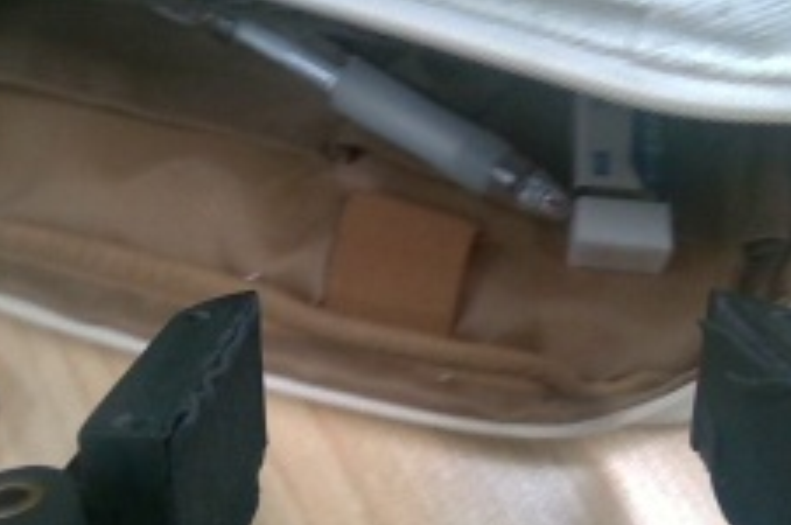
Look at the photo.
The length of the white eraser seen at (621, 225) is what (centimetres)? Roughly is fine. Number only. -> 2
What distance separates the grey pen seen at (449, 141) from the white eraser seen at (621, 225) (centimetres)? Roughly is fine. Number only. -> 4
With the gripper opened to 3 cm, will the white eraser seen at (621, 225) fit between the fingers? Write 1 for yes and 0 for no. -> 1
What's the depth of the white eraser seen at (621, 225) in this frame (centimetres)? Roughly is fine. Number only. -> 14
